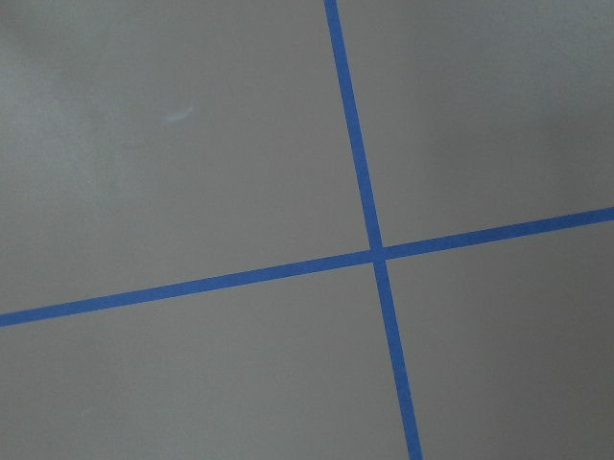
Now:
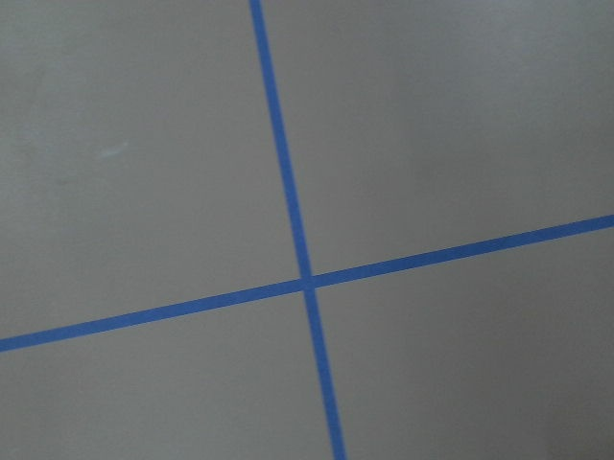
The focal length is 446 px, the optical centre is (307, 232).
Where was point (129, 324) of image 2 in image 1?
[196, 291]
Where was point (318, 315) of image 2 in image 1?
[387, 288]
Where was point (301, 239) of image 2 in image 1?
[371, 208]
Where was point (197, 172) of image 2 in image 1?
[264, 139]
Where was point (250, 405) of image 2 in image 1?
[317, 377]
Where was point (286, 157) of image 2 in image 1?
[356, 123]
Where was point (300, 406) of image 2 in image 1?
[368, 380]
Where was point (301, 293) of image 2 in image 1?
[371, 265]
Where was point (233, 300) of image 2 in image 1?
[300, 270]
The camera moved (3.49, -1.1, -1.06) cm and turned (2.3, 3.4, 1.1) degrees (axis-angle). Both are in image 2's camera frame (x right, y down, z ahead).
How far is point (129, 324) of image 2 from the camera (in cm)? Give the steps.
Match in image 1: (196, 291)
Lens distortion: small
With the camera's turn undone = (196, 291) rotated by (-2.3, -3.4, -1.1) degrees = (168, 313)
Disparity in x = 168 − 129 = 39 px
Pixels from centre = 168 − 307 = -139 px
Depth = (focal length × move right − pixels from centre × move ahead) / disparity = (446 × 3.49 − (-139) × (-1.06)) / 39 = (1556.54 − 147.34) / 39 = 1409.2 / 39 = 36.1 cm
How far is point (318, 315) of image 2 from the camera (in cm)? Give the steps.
Match in image 1: (387, 288)
Lens distortion: small
With the camera's turn undone = (387, 288) rotated by (-2.3, -3.4, -1.1) degrees = (362, 304)
Disparity in x = 362 − 318 = 44 px
Pixels from centre = 362 − 307 = 55 px
Depth = (focal length × move right − pixels from centre × move ahead) / disparity = (446 × 3.49 − 55 × (-1.06)) / 44 = (1556.54 − (-58.3)) / 44 = 1614.84 / 44 = 36.7 cm
